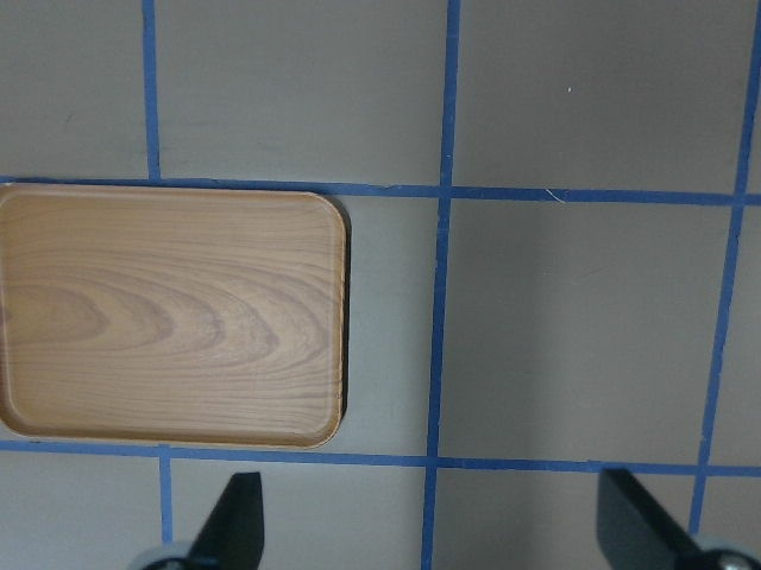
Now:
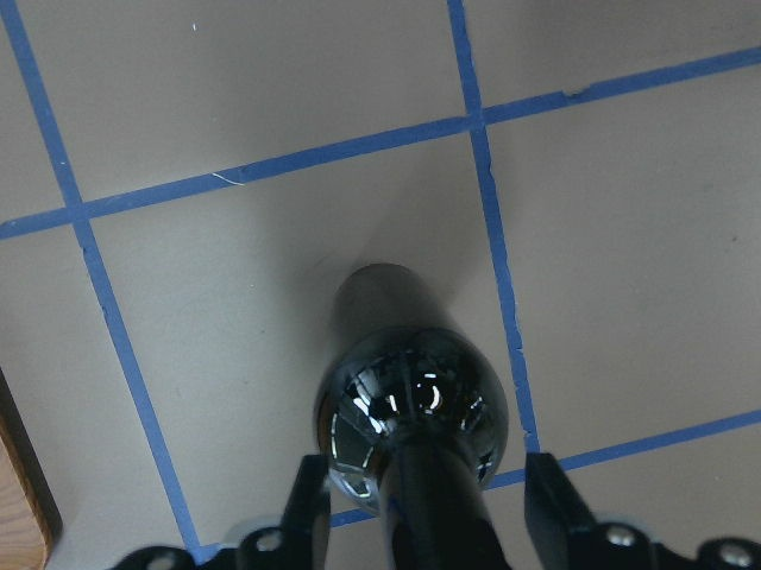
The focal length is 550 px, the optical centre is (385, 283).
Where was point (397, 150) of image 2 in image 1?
[678, 206]
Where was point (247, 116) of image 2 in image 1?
[583, 157]
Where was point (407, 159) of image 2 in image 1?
[682, 214]
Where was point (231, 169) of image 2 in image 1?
[559, 189]
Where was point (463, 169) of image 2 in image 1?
[719, 231]
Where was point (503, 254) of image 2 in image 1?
[728, 299]
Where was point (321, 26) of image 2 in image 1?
[654, 111]
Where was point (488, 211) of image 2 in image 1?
[727, 266]
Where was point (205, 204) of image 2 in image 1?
[533, 209]
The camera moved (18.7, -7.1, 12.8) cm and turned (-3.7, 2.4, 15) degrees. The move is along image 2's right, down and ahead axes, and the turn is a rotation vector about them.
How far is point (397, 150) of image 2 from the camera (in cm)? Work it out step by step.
In image 1: (678, 206)
Lens distortion: small
Without the rotation = (678, 206) rotated by (3.7, -2.4, -15) degrees = (619, 101)
Disparity in x = 619 - 397 = 222 px
Pixels from centre = 619 - 385 = 234 px
Depth = (focal length * move right - pixels from centre * move ahead) / disparity = (550 * 18.7 - 234 * 12.8) / 222 = (10285 - 2995.2) / 222 = 7289.8 / 222 = 32.8 cm
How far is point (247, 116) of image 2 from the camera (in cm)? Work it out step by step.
In image 1: (583, 157)
Lens distortion: small
Without the rotation = (583, 157) rotated by (3.7, -2.4, -15) degrees = (517, 77)
Disparity in x = 517 - 247 = 270 px
Pixels from centre = 517 - 385 = 132 px
Depth = (focal length * move right - pixels from centre * move ahead) / disparity = (550 * 18.7 - 132 * 12.8) / 270 = (10285 - 1689.6) / 270 = 8595.4 / 270 = 31.8 cm
